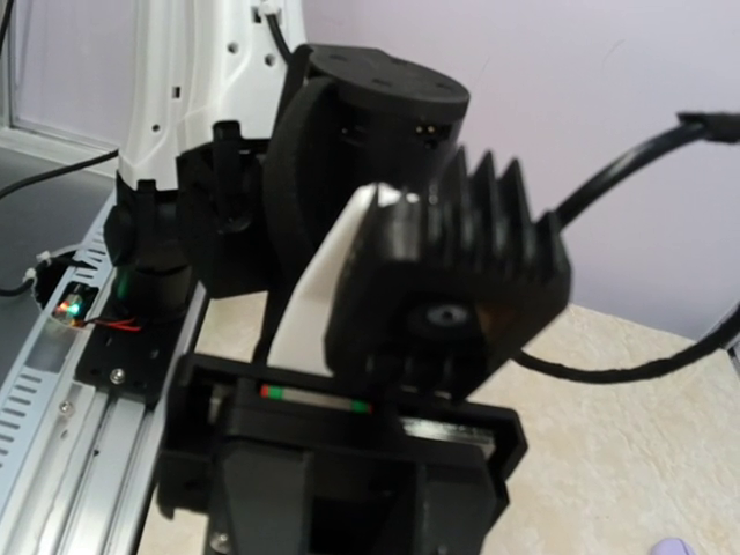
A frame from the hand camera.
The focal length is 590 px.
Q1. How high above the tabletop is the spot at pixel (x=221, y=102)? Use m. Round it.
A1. around 0.27 m

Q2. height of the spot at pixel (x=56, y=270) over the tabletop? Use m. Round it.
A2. around 0.00 m

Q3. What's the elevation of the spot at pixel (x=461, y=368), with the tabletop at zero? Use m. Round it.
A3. around 0.33 m

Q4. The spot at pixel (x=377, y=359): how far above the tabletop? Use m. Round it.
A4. around 0.32 m

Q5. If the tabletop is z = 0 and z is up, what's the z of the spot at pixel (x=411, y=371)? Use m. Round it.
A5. around 0.32 m

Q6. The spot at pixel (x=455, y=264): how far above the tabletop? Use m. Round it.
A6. around 0.35 m

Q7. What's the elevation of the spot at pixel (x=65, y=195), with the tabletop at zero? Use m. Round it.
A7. around 0.00 m

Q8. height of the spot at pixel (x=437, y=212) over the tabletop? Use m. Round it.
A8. around 0.36 m

